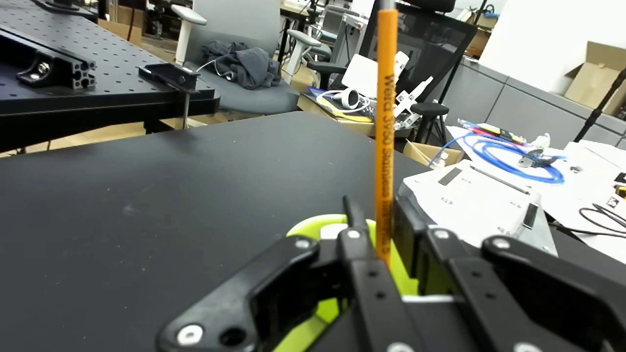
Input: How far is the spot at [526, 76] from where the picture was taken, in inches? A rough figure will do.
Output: Approximately 93 in
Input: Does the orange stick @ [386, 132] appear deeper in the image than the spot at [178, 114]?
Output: No
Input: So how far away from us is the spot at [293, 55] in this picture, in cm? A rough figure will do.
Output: Approximately 188 cm
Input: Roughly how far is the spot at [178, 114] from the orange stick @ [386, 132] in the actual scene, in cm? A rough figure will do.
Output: Approximately 42 cm
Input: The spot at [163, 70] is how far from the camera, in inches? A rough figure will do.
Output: Approximately 19 in
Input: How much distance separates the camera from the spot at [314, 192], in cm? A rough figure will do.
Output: Approximately 41 cm
